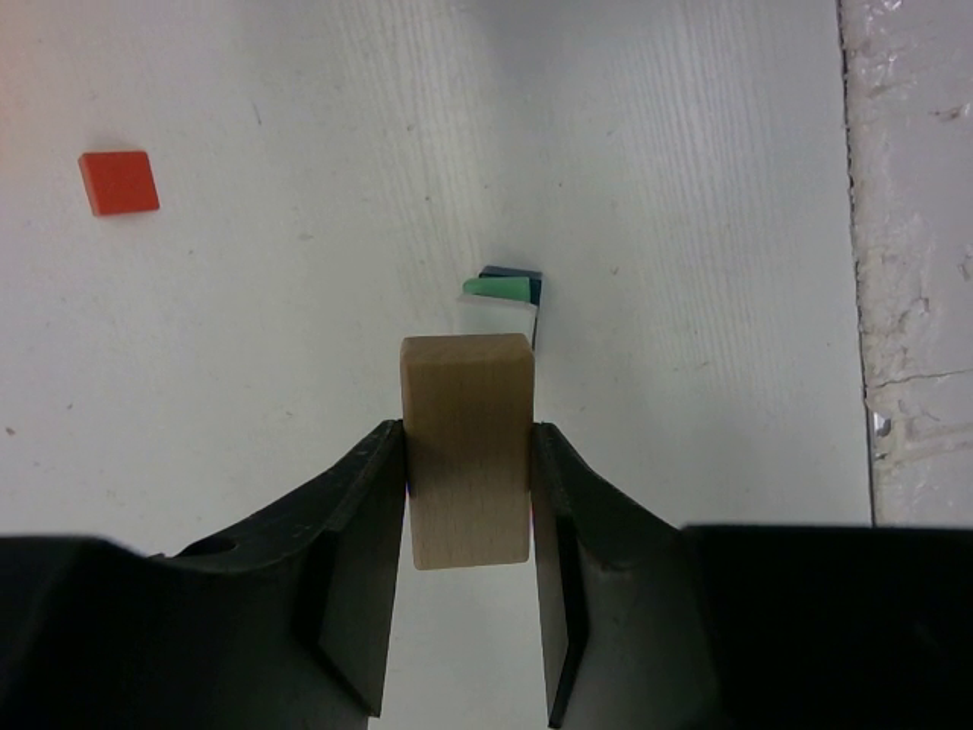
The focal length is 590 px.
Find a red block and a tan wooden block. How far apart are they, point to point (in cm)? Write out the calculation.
Red block: at (120, 183), depth ≈ 30.2 cm
Tan wooden block: at (467, 447), depth ≈ 13.8 cm
Gap across the image ≈ 21.9 cm
Depth gap = 30.2 - 13.8 = 16.4 cm
Distance = √(gap across the image² + depth gap²) = √(21.9² + 16.4²) = 27.4 cm
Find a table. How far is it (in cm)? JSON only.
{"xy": [912, 304], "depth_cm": 29.1}
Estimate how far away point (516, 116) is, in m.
0.29
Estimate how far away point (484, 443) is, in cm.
13.8
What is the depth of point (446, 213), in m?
0.30
